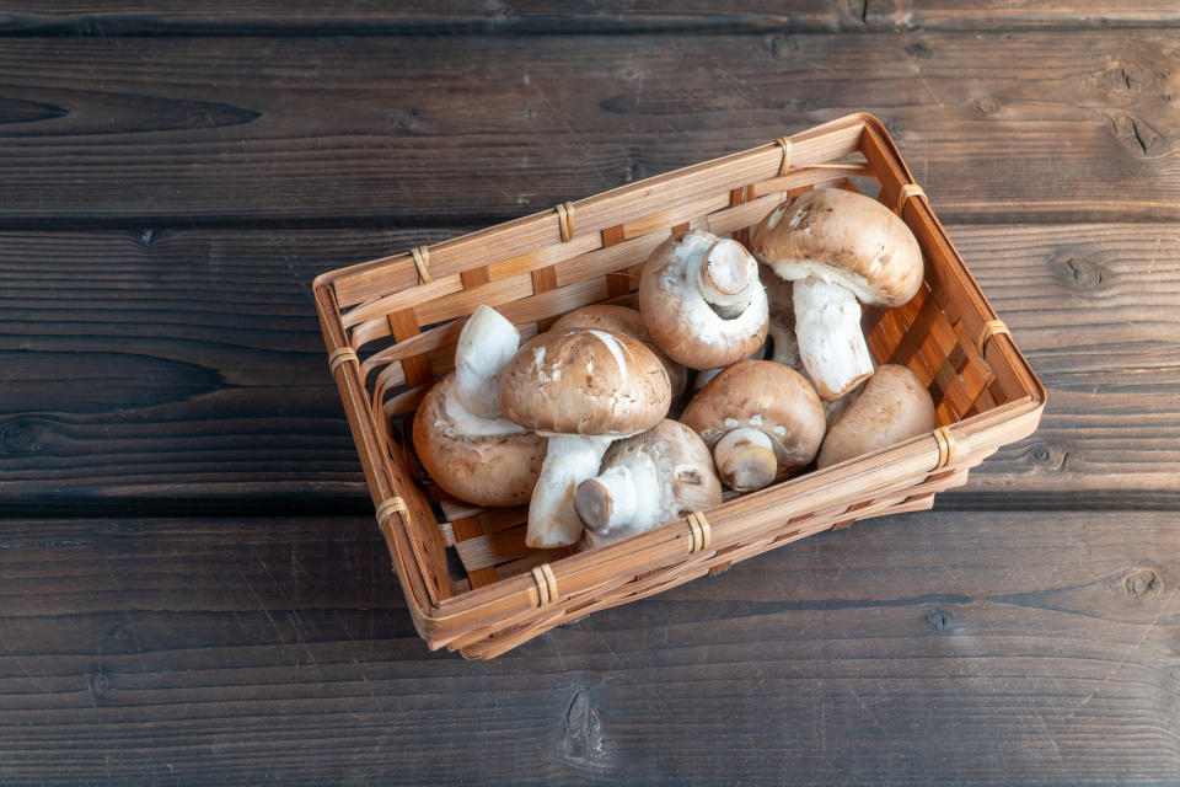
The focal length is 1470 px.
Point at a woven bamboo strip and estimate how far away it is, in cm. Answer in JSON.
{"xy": [602, 209], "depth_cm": 49.6}
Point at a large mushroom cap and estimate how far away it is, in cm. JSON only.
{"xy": [842, 245], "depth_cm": 47.0}
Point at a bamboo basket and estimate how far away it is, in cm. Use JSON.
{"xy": [595, 267], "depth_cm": 51.7}
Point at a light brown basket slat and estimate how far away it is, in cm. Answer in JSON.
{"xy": [750, 514], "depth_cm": 43.0}
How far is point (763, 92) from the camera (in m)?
0.623
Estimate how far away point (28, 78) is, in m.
0.634
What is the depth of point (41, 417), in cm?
54.4
